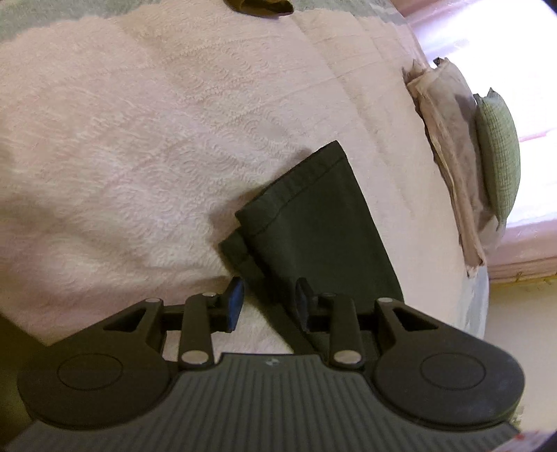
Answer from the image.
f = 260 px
Input: depth from camera for point column 79, row 151
Report lengths in centimetres. Digits only.
Output: 11.4
Input: How far into the scene is point column 170, row 268, counting from the camera (centimetres)? Digits only.
Output: 14.5
Input: From the camera, how far is the pale pink bumpy bed cover at column 139, row 138 (centimetres)? Digits only.
Output: 14.0
Input: Pick the farther one: the tan flat pillow at column 449, row 146 or point column 179, row 23.
Output: tan flat pillow at column 449, row 146
Input: From where this photo was taken, how far away is point column 345, row 69 (centimetres)? Digits only.
Output: 34.3
Input: How far is point column 160, row 398 from me, looking through this camera (centimetres)? Digits only.
Output: 4.4
Input: depth from camera for point column 470, row 246
Report lengths in centimetres. Digits only.
Output: 76.3
Input: How far is point column 286, row 359 from me, looking through this camera (centimetres)? Digits only.
Output: 6.1
